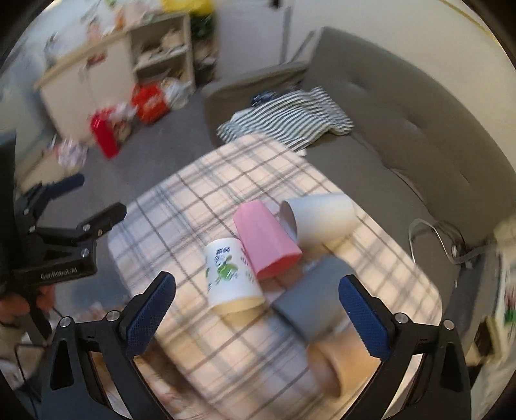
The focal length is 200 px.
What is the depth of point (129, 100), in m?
1.072
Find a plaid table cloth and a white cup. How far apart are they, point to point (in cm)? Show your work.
Plaid table cloth: at (246, 361), depth ≈ 21.1 cm
White cup: at (233, 289), depth ≈ 19.7 cm
Difference in the image plane ≈ 11.4 cm
Depth difference = 21.1 - 19.7 = 1.4 cm
Total distance = sqrt(difference in the image plane^2 + depth difference^2) = sqrt(11.4^2 + 1.4^2) = 11.5 cm
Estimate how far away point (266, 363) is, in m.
0.211
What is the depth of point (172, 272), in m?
0.264
